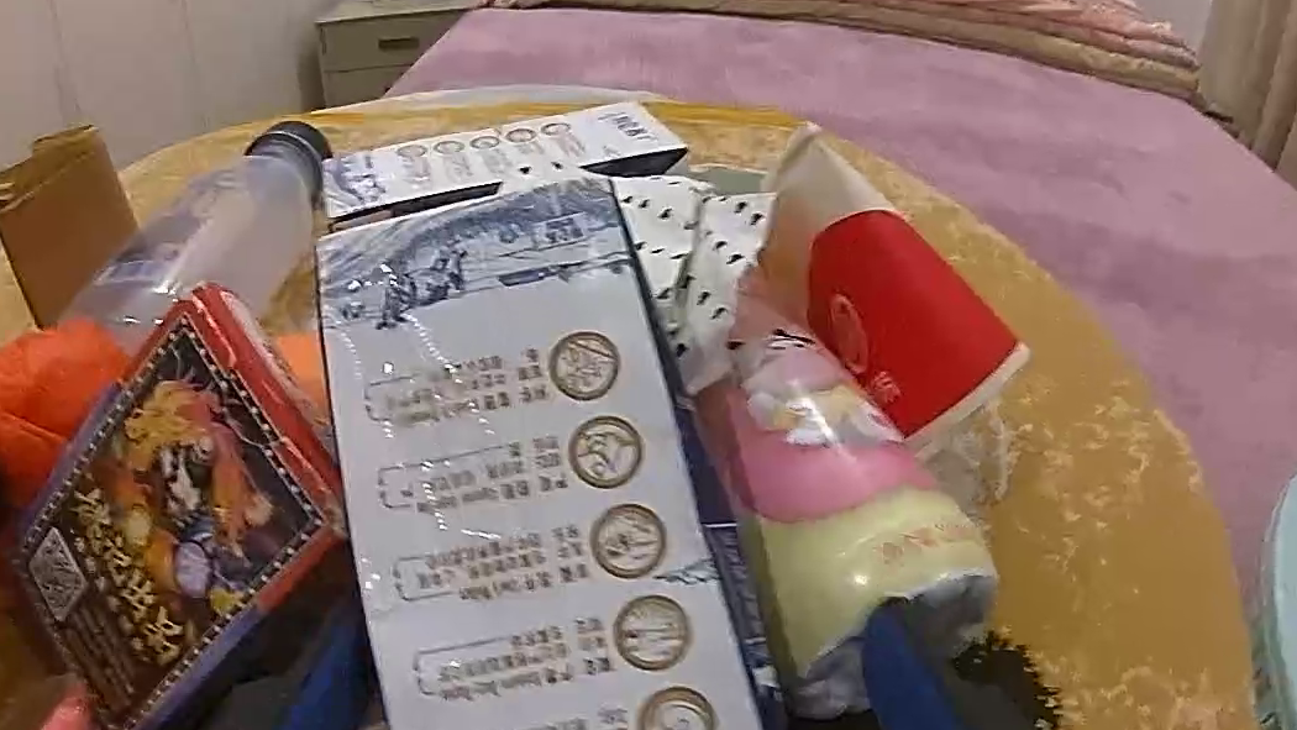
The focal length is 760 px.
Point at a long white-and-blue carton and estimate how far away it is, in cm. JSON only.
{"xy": [566, 557], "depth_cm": 11.0}
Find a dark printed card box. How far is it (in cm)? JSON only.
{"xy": [183, 508], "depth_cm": 12.7}
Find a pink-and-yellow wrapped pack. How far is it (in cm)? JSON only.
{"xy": [850, 520], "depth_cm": 12.8}
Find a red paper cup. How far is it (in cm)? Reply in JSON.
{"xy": [912, 323], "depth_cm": 15.8}
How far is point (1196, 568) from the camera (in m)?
0.17
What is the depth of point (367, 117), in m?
0.37
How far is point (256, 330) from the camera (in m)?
0.14
